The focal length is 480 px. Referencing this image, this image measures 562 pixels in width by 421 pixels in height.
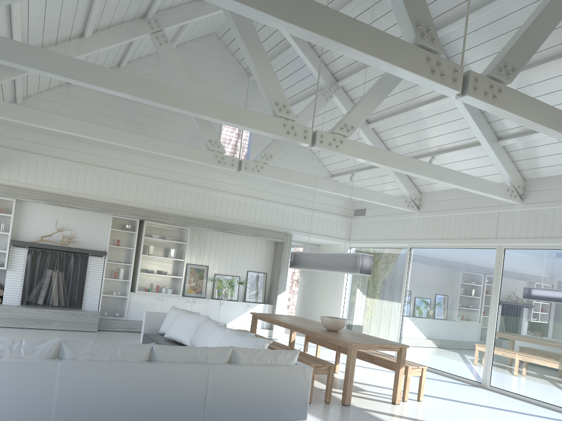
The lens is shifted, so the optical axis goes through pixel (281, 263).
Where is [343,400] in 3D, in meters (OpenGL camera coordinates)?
(0.75, -1.64, -5.79)

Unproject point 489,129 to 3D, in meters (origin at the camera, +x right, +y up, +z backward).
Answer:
(3.19, 2.06, -7.40)

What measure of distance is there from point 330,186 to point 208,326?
12.1ft

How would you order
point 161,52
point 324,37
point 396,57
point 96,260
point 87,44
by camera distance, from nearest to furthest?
point 324,37, point 396,57, point 87,44, point 161,52, point 96,260

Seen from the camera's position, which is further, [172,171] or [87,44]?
[172,171]

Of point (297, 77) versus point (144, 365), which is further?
point (297, 77)

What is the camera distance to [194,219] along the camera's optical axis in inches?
391

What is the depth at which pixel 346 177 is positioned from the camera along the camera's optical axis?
437 inches

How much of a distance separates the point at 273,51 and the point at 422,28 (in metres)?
6.27

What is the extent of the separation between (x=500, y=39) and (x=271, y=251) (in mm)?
6440

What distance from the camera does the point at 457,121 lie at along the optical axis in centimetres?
777

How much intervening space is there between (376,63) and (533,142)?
472cm

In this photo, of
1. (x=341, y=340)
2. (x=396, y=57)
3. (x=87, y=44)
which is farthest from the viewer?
(x=87, y=44)

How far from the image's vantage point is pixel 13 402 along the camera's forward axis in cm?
359

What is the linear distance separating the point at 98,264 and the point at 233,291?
2.96 meters

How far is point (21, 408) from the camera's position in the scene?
361cm

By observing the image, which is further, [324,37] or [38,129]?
[38,129]

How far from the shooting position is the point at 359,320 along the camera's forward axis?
443 inches

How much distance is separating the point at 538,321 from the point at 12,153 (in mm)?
9116

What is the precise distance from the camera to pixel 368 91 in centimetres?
637

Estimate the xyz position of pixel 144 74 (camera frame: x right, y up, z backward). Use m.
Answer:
(-2.66, 3.70, -9.45)

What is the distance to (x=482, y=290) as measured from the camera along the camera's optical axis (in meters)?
8.34

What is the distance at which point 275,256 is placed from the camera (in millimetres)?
11225
